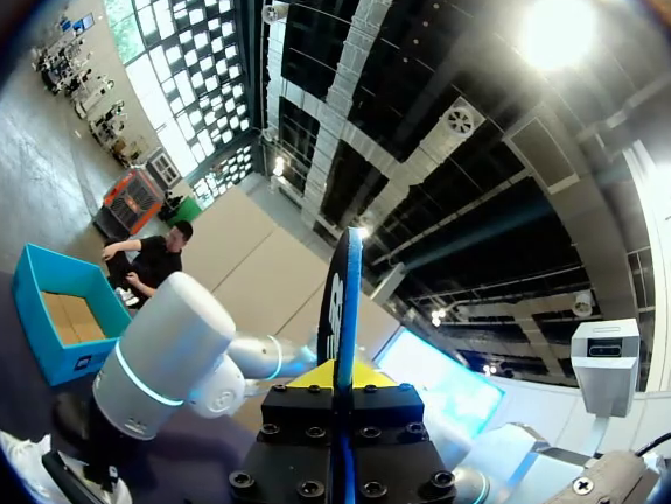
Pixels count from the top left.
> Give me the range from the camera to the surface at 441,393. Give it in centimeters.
151 cm
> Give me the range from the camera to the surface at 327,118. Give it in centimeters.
444 cm
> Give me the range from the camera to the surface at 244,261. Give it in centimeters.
234 cm
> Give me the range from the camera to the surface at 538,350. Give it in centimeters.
439 cm
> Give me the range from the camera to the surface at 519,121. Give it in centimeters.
217 cm
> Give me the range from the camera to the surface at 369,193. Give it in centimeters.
565 cm
